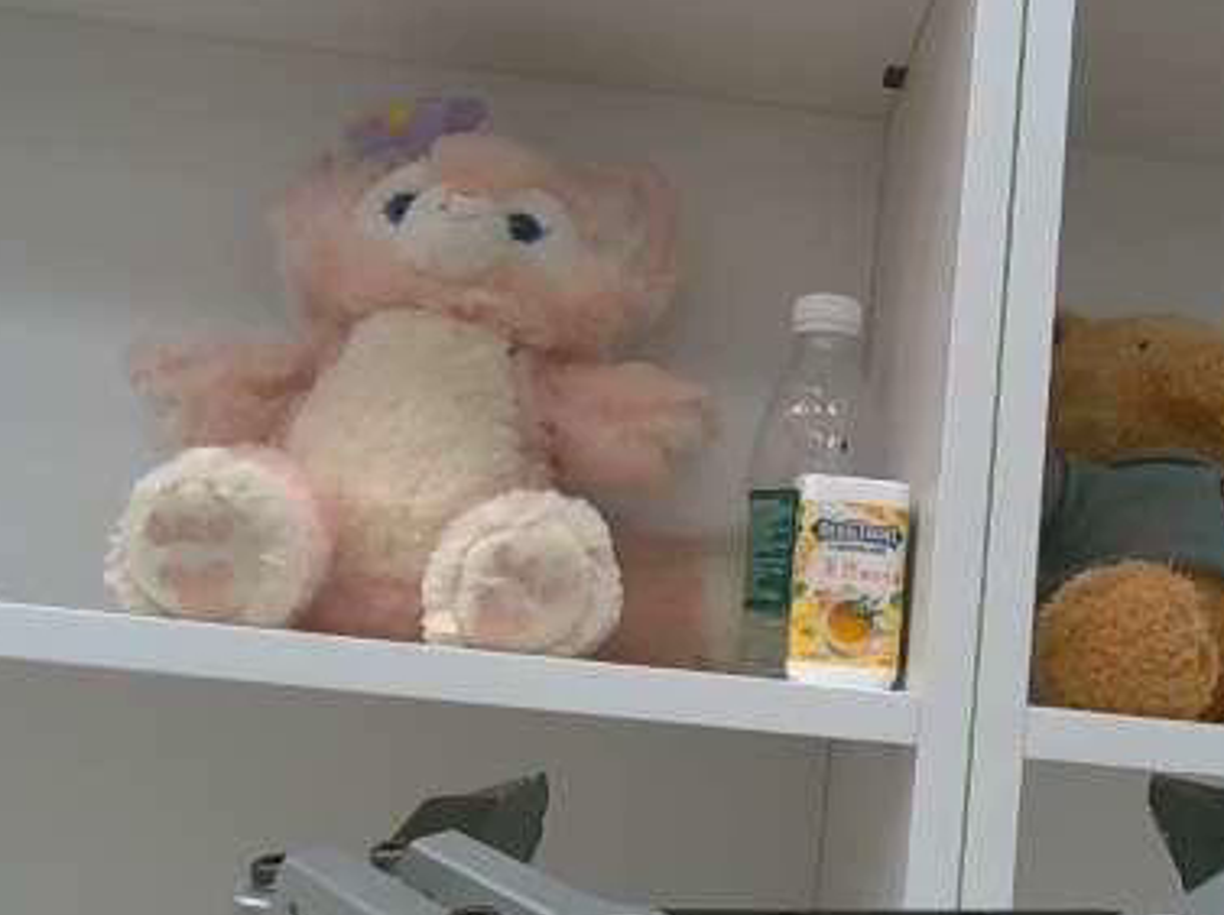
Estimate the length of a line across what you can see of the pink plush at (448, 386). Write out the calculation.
Real size ≈ 24.7 cm
Opposite edges: (138, 356), (710, 413)
Size in pixels = √((710 − 138)² + (413 − 356)²) = 575 px
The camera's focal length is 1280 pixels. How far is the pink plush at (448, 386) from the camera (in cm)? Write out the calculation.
Depth = focal length × real size / size in pixels = 1280 × 24.7 / 575 = 55.0 cm
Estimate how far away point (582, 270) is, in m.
0.599
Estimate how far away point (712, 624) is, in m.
0.613
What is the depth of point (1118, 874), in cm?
68.1
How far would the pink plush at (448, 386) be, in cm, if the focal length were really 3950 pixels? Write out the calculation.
Depth = focal length × real size / size in pixels = 3950 × 24.7 / 575 = 169.7 cm
